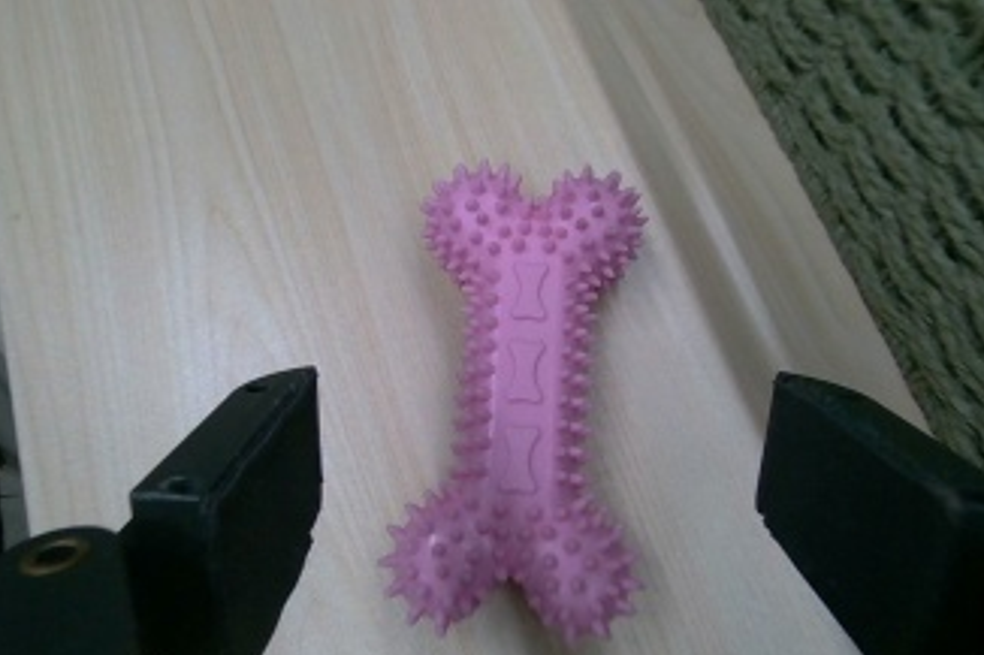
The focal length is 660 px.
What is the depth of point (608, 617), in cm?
14.2
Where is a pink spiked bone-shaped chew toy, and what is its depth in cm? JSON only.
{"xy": [511, 520], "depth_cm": 14.5}
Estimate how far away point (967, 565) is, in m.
0.064
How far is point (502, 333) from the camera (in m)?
0.158
